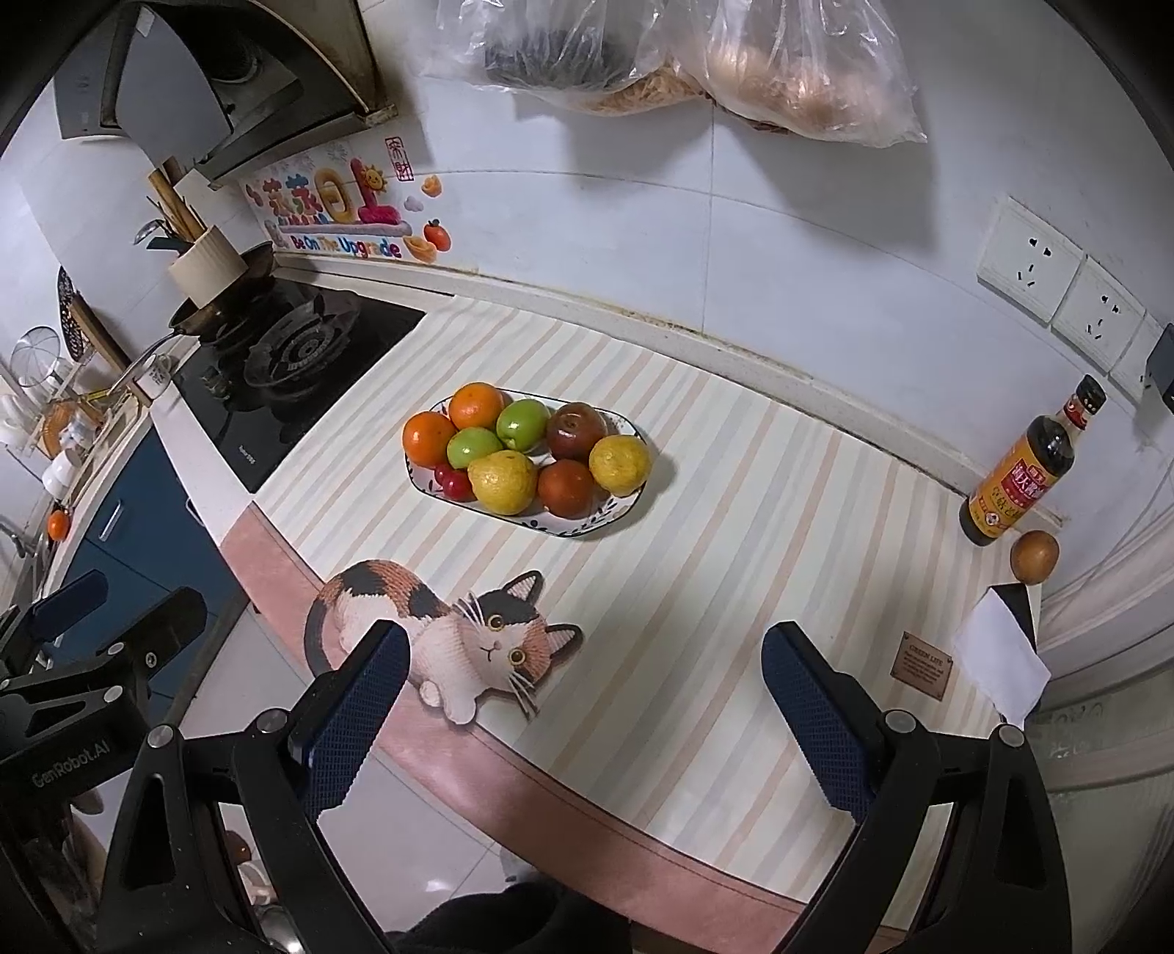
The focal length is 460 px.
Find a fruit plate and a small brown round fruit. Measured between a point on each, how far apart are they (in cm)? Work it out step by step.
Fruit plate: pixel (609, 508), depth ≈ 44.4 cm
Small brown round fruit: pixel (564, 485), depth ≈ 41.1 cm
Offset in the image plane ≈ 4.7 cm
Depth offset = 44.4 - 41.1 = 3.3 cm
Straight-line distance = sqrt(offset in the image plane^2 + depth offset^2) = sqrt(4.7^2 + 3.3^2) = 5.7 cm
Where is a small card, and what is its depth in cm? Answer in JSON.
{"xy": [923, 667], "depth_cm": 33.0}
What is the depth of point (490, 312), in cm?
65.5
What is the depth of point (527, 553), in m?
0.443
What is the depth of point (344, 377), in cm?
62.0
